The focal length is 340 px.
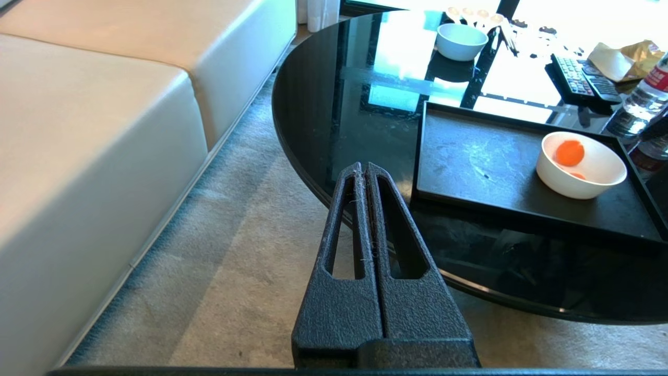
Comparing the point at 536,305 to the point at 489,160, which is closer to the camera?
the point at 536,305

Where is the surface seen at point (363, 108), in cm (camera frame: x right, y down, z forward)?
(5.5, -16.2, 64.9)

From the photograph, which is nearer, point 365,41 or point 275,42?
point 365,41

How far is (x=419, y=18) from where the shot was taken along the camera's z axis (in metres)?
0.995

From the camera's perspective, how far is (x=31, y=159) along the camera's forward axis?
20.58 inches

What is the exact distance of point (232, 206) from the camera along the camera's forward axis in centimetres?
103.3

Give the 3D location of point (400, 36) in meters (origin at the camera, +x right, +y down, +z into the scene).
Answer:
(0.172, -0.410, 0.887)

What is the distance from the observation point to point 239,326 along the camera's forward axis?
0.784m

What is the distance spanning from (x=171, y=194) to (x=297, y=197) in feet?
1.238

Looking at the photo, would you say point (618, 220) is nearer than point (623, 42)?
Yes

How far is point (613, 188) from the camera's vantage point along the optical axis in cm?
53.1

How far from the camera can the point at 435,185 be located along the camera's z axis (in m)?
0.515

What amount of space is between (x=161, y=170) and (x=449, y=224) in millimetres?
610

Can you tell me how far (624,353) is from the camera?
79.4 cm

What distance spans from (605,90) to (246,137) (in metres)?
1.052

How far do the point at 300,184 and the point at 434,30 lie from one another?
601mm

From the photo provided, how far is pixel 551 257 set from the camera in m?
0.444

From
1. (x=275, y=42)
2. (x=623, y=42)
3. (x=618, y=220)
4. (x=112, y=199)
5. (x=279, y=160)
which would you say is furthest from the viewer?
(x=275, y=42)

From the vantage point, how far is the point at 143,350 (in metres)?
0.734

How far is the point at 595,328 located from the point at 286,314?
76.1cm

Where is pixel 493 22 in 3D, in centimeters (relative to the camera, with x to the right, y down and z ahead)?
(47.4, -51.1, 100.6)

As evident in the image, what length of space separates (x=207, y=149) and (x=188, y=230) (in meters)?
0.237

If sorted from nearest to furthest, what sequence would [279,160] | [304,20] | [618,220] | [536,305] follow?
[536,305]
[618,220]
[279,160]
[304,20]
